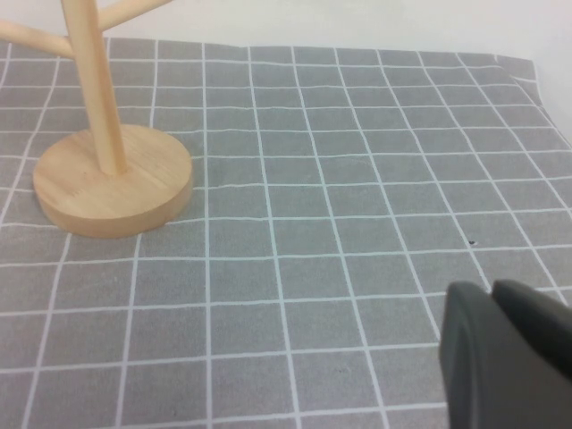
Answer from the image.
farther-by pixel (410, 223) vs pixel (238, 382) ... 11 centimetres
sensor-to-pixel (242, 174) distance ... 45 centimetres
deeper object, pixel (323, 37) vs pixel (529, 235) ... pixel (323, 37)
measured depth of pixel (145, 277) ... 36 centimetres
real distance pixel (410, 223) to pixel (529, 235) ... 9 centimetres
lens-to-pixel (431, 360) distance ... 33 centimetres
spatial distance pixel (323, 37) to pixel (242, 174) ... 26 centimetres
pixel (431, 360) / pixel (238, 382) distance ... 12 centimetres
